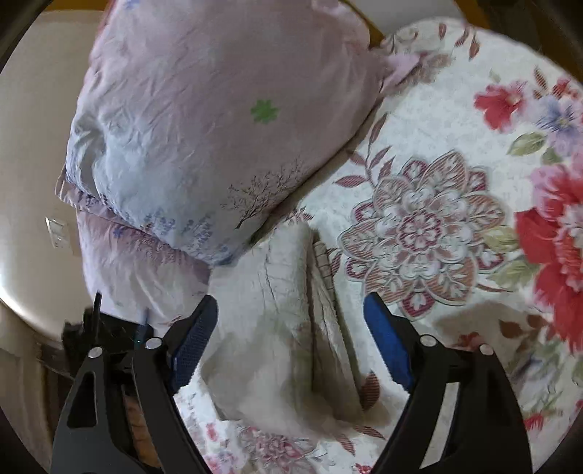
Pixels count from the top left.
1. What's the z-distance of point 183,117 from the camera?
17.1 centimeters
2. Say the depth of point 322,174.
24.2 centimeters
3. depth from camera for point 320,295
18.5 centimeters
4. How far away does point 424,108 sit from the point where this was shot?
14.7 centimeters
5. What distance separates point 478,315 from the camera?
8.7 centimeters
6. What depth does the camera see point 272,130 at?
20.4 centimeters
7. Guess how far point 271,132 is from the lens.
20.7 centimeters
